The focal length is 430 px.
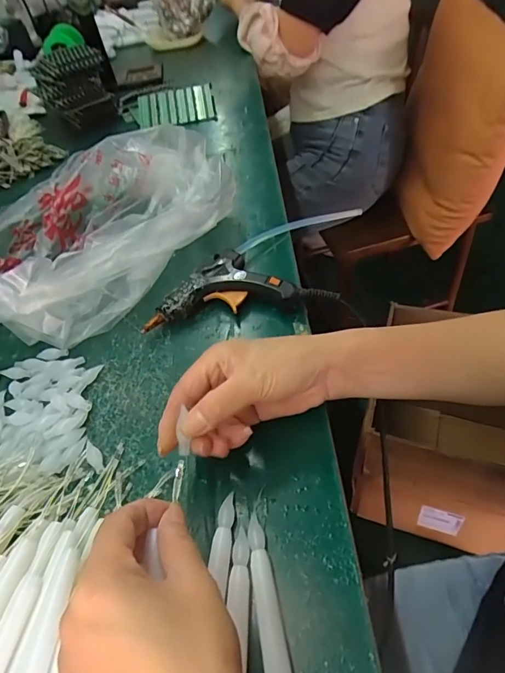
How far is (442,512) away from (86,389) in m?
0.776

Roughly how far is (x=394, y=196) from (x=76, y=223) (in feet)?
2.669

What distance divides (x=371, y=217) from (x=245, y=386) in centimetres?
87.9

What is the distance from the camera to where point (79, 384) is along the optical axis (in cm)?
36.7

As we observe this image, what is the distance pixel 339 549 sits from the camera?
10.54 inches

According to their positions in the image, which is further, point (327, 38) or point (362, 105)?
point (362, 105)

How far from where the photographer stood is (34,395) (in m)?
0.369

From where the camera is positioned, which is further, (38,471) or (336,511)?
(38,471)

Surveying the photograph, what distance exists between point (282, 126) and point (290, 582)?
4.789ft

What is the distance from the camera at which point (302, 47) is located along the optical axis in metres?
0.828

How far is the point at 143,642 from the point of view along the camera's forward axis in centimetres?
15.9

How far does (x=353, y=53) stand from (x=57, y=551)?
3.019 ft

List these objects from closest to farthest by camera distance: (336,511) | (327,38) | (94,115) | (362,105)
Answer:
1. (336,511)
2. (94,115)
3. (327,38)
4. (362,105)

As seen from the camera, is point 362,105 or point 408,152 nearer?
point 362,105

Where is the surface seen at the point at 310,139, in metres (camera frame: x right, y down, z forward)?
(0.128, -0.431, 0.948)

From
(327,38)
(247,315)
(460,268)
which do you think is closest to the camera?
(247,315)

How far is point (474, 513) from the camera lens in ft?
2.679

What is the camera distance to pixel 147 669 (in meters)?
0.154

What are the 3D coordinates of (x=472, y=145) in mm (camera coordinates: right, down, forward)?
(402, -349, 790)

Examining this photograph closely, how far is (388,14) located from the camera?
79.4cm

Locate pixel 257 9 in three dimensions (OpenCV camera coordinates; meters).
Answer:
(0.009, -0.608, 0.804)

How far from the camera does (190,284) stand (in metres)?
0.411

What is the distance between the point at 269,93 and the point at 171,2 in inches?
26.71
